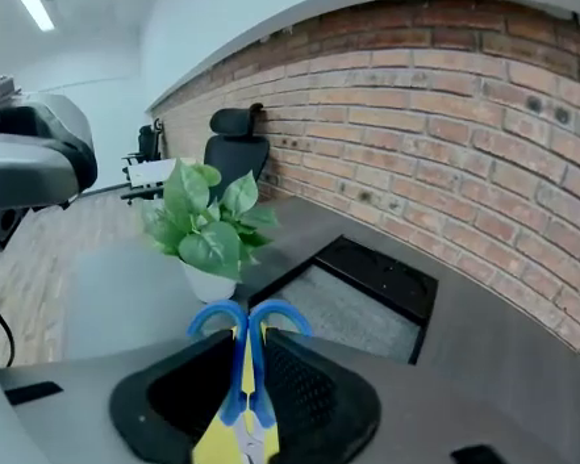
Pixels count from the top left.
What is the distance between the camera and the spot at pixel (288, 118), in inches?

Estimated at 29.8 in.

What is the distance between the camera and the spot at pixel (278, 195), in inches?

Estimated at 37.0 in.

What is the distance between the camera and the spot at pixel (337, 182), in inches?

Estimated at 27.4 in.

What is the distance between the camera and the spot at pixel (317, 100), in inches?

Estimated at 25.2 in.

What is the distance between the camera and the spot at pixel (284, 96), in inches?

Estimated at 28.8 in.

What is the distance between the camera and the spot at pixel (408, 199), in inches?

Estimated at 21.3 in.

